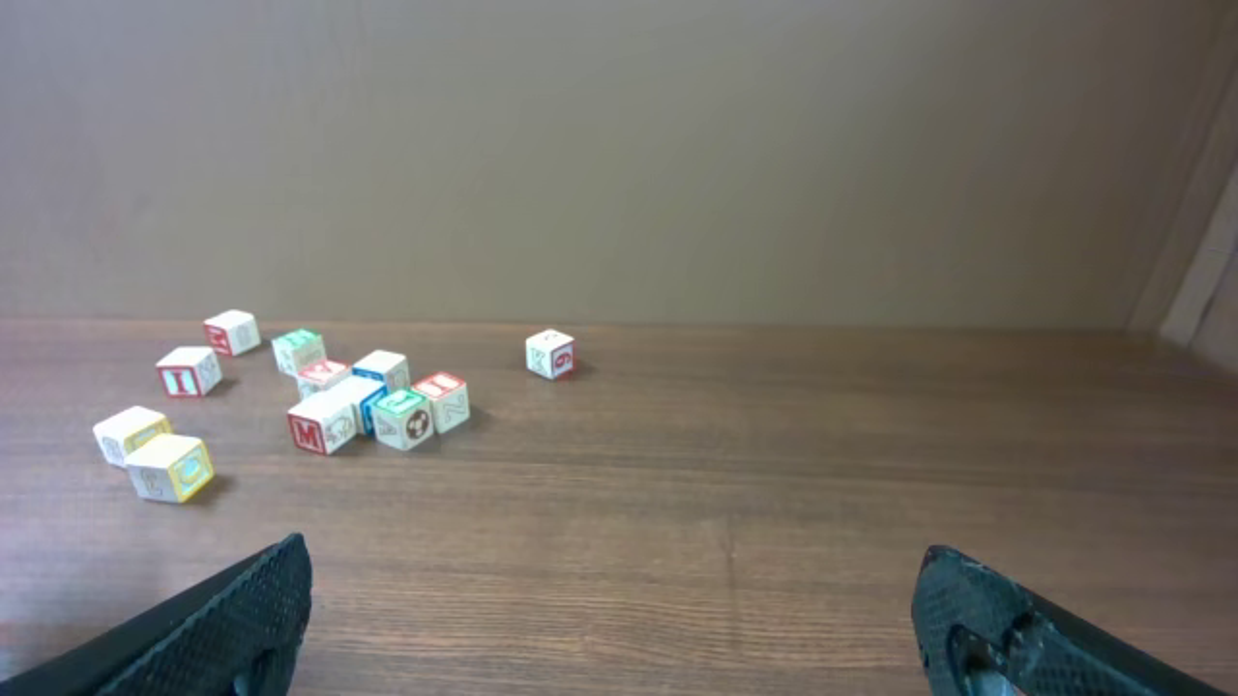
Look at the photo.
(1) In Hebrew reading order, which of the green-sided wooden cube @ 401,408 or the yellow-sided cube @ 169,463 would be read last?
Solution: the yellow-sided cube
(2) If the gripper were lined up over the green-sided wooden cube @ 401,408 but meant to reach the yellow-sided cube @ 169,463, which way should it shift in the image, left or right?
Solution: left
